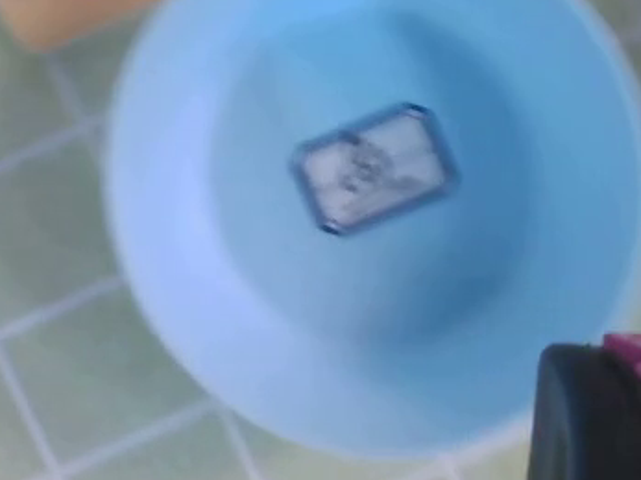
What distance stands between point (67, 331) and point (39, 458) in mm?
34

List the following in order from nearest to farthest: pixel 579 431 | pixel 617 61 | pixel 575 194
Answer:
pixel 579 431
pixel 617 61
pixel 575 194

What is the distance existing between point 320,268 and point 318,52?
5.6 centimetres

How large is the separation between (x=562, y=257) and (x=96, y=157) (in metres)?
0.121

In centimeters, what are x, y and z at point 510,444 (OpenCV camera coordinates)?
(4.9, 5.2, 29.2)

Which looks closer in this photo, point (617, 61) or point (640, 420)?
point (640, 420)

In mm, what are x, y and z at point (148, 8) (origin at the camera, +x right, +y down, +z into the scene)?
(-44, -60, 288)

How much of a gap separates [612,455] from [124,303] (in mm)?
219

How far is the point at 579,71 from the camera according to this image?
0.829 feet

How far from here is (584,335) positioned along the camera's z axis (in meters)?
0.247

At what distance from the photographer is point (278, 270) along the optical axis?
0.952 feet

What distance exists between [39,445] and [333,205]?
10.0 cm

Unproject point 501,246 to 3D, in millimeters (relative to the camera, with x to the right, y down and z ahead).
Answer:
(46, 2, 286)

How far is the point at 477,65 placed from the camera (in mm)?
284

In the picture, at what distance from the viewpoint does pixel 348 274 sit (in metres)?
0.290

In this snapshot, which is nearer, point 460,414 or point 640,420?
point 640,420

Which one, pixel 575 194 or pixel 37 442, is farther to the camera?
pixel 37 442

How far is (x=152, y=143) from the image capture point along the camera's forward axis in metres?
0.262

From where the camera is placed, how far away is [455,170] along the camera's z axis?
28.7 centimetres

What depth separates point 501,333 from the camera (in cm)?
27.3

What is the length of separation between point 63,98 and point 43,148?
14 millimetres

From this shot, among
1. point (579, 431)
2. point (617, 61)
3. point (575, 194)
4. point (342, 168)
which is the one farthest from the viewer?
point (342, 168)

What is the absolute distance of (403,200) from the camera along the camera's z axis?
0.288m
